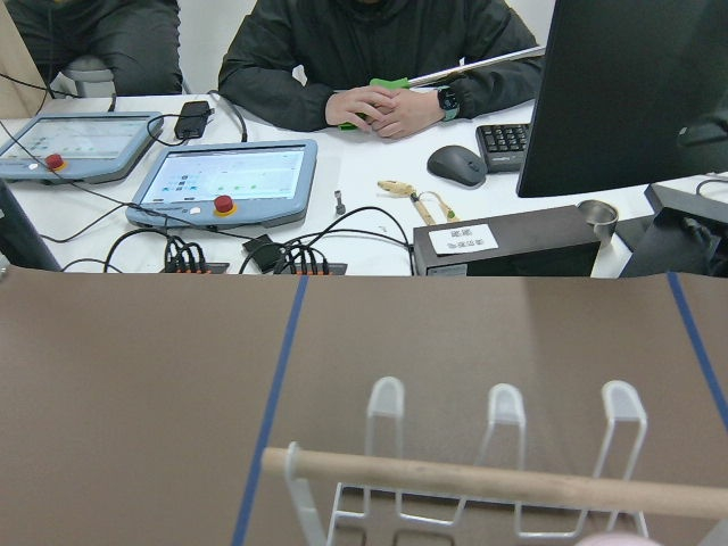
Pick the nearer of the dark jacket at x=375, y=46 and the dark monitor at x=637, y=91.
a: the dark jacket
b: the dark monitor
b
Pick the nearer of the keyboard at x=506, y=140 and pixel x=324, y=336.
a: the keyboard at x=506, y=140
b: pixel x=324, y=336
b
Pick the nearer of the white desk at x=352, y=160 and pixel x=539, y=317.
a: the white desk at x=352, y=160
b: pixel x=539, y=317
b
